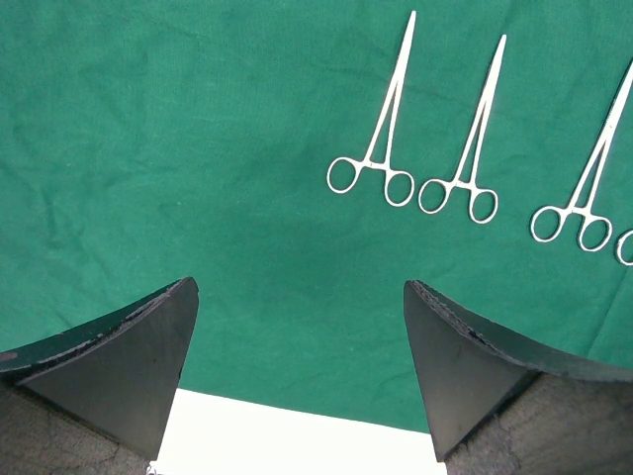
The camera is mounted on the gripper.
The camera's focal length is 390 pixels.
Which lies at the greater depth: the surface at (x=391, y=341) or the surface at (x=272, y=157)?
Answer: the surface at (x=391, y=341)
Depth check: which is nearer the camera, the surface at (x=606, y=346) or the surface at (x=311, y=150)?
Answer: the surface at (x=311, y=150)
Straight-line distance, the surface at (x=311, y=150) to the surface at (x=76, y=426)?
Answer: roughly 251 millimetres
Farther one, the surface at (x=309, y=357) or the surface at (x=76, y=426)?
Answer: the surface at (x=309, y=357)
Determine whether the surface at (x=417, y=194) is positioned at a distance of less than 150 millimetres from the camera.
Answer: no
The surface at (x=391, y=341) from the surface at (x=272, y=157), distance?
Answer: roughly 188 millimetres
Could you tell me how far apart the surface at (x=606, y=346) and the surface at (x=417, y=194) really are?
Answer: roughly 235 millimetres
